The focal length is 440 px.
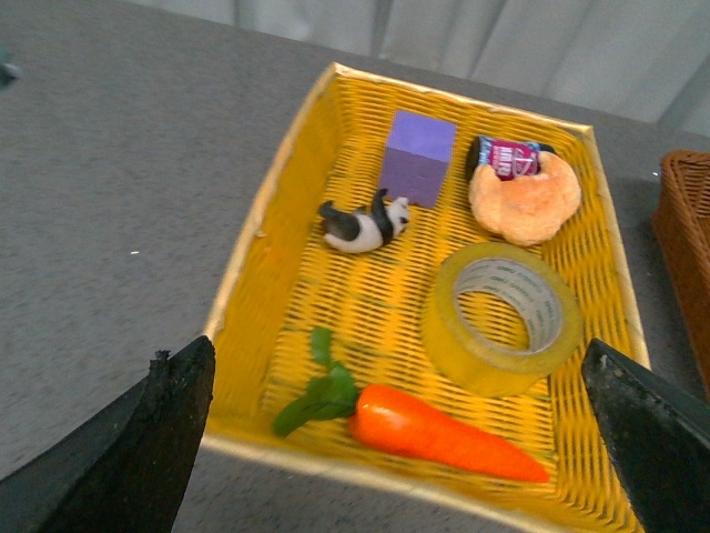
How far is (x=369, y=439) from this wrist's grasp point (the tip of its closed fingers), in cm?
18.9

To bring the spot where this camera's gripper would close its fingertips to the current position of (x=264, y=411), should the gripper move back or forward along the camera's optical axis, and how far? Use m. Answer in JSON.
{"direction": "forward", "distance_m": 0.190}

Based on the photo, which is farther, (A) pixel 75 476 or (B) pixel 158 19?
(B) pixel 158 19

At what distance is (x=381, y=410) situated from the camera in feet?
0.896

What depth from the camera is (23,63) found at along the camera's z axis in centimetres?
48.0

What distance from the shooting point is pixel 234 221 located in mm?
393

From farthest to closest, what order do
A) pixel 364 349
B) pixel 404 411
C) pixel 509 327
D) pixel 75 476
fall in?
1. pixel 509 327
2. pixel 364 349
3. pixel 404 411
4. pixel 75 476

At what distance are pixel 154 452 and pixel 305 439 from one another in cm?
21.4

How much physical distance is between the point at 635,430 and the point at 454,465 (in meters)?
0.216

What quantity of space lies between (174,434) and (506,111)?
45.3cm

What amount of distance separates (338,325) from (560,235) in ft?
0.734

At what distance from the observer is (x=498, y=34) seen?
0.525m

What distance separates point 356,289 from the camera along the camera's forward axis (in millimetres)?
364

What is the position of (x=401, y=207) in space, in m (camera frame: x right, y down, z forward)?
(0.040, -0.057, 0.384)

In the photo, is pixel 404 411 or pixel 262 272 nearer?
pixel 404 411

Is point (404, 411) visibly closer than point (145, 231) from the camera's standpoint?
Yes

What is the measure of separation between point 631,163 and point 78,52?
664mm

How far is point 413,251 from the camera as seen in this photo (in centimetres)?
39.6

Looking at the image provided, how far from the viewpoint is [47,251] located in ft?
1.151

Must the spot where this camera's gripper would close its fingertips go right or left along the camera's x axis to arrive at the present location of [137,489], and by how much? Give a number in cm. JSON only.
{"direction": "left", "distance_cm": 4.5}

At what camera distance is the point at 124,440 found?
6.8cm

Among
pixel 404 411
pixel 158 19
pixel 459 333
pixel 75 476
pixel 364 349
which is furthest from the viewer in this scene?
pixel 158 19

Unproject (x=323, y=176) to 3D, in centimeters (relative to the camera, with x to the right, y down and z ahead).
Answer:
(-3.0, -9.3, 42.2)

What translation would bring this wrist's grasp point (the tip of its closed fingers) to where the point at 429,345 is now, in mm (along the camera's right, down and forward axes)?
(46, 35, 227)

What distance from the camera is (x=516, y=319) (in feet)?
1.210

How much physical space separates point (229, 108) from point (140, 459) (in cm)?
47.2

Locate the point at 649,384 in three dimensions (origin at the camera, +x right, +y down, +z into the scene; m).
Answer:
(0.055, 0.021, 0.081)
